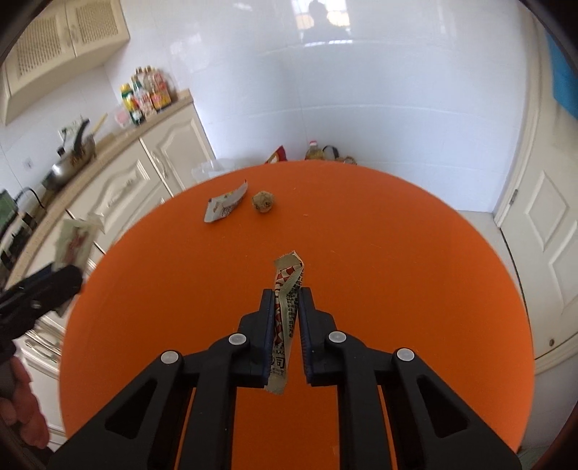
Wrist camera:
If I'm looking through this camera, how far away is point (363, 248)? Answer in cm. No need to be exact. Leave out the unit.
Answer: 19
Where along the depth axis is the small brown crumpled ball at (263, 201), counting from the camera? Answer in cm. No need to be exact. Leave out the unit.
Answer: 25
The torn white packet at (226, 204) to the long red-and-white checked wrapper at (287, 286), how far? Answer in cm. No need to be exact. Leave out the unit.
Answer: 18
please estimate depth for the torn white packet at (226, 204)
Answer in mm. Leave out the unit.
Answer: 269
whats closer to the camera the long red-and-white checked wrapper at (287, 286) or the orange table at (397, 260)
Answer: long red-and-white checked wrapper
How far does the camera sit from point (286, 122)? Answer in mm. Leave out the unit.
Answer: 961
